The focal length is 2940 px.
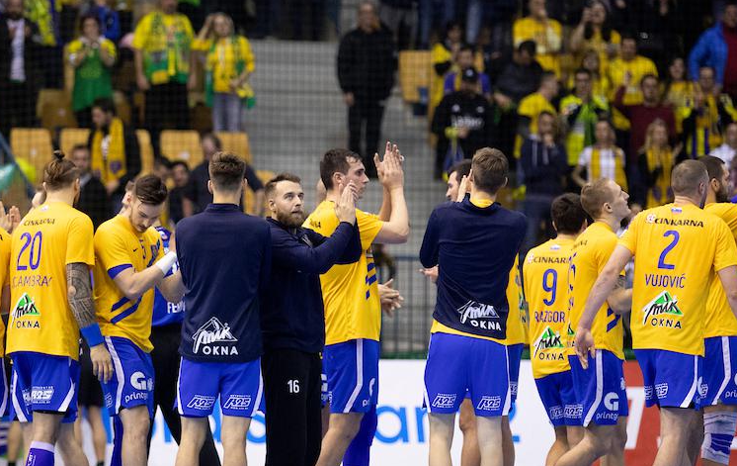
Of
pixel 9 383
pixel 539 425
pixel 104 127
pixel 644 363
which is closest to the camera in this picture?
pixel 644 363

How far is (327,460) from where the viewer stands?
18.6m

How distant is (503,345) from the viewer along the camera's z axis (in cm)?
1818

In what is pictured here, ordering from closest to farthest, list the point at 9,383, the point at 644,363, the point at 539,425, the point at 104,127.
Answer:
the point at 644,363 < the point at 9,383 < the point at 539,425 < the point at 104,127

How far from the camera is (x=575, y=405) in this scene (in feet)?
64.4

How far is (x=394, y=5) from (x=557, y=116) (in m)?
5.03

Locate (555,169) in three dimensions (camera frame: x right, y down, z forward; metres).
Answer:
(2.25, -0.76, 35.43)

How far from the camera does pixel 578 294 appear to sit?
19629 mm

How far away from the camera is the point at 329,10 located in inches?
1699

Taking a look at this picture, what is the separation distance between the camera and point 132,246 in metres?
18.3

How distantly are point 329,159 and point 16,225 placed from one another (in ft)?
8.66

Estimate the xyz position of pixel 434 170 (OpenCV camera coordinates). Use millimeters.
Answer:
(879, -833, 39337)

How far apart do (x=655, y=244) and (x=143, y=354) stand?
327 cm

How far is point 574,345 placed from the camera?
1887 cm

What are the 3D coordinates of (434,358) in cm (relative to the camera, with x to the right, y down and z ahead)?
(41, 78, 1827)

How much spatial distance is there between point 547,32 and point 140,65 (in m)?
5.66

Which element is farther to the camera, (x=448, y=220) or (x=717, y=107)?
(x=717, y=107)

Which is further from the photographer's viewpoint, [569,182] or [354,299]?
[569,182]

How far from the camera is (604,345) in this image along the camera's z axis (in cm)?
1937

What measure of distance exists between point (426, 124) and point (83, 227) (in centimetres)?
2314

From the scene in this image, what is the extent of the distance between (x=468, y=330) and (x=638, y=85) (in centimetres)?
2127

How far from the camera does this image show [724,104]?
1532 inches

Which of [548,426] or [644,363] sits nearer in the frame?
[644,363]
